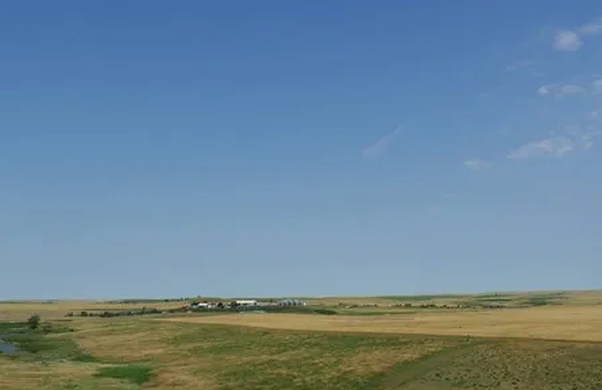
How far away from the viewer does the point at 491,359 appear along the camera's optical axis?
215ft

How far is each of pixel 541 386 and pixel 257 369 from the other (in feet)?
109

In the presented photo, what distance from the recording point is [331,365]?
74507mm

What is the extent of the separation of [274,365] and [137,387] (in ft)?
55.4

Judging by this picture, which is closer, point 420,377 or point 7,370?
point 420,377

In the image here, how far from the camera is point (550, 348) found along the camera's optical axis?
230 ft

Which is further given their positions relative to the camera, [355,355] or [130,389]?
[355,355]

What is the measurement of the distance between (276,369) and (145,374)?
14943mm

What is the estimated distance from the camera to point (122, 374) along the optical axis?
7775 cm

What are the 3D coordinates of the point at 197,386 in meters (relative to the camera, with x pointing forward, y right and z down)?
(69.42, -10.20, 18.98)

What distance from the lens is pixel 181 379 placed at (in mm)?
73712

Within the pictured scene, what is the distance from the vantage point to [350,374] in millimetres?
68046

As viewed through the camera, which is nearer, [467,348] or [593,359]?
[593,359]

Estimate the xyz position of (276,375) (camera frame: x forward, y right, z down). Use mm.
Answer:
(71878, -2557, 18586)

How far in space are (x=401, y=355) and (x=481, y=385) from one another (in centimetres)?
1928

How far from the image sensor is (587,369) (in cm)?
5780

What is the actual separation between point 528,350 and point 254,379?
27848 mm

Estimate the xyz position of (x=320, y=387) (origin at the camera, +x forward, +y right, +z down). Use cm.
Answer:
(6398, 179, 1769)

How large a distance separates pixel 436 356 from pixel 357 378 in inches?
415

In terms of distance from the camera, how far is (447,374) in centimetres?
6121

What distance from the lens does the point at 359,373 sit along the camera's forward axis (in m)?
68.0
